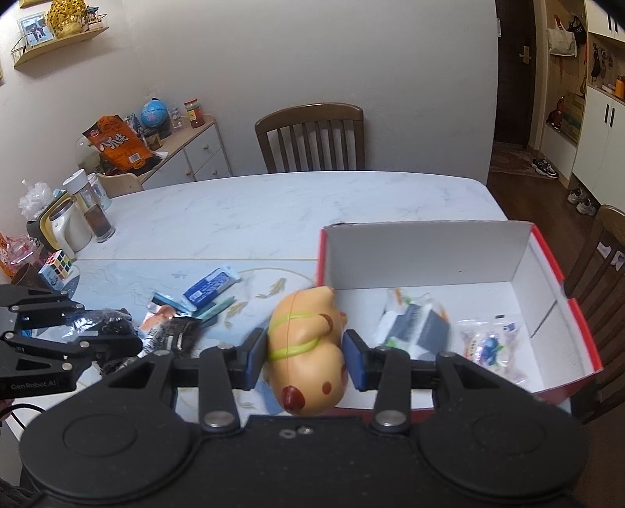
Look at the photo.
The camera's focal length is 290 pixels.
depth to the surface at x=549, y=276 (cm) ... 24.5
depth reading for the surface at x=241, y=174 (cm) ... 142.2
viewer distance to the surface at x=237, y=276 (cm) ... 44.8
the surface at x=359, y=351 depth from viewpoint (cm) ... 10.9
the surface at x=360, y=158 range from camera (cm) ... 118.3
the surface at x=218, y=223 depth from viewpoint (cm) ... 58.3
distance from camera to the surface at x=375, y=126 (cm) ... 112.0
